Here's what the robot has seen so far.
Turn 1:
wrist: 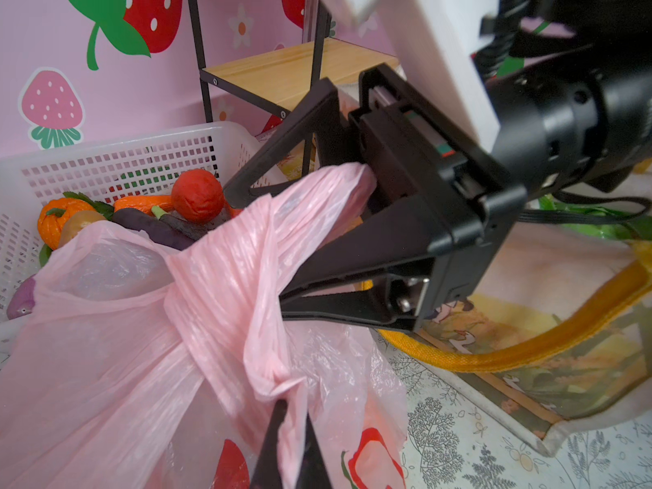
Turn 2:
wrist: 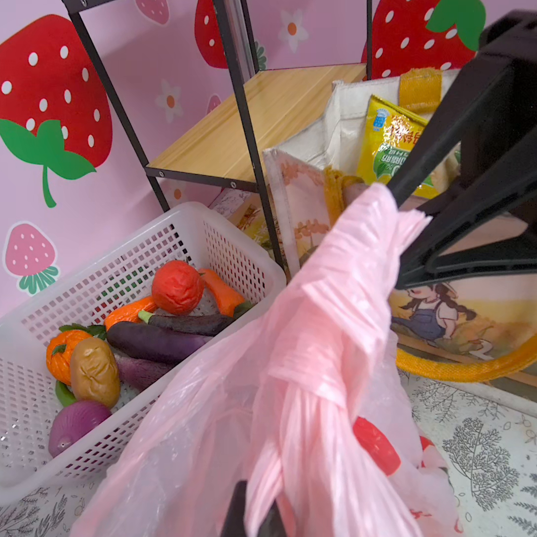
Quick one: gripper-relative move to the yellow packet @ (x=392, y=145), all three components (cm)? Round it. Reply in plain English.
For the tool tip to get to the yellow packet @ (x=392, y=145), move it 14 centimeters to the right, 7 centimeters up and 30 centimeters forward.

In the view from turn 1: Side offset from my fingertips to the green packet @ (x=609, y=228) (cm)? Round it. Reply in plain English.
Taken left-right from the claw, the green packet @ (x=609, y=228) is located 28 centimeters to the right.

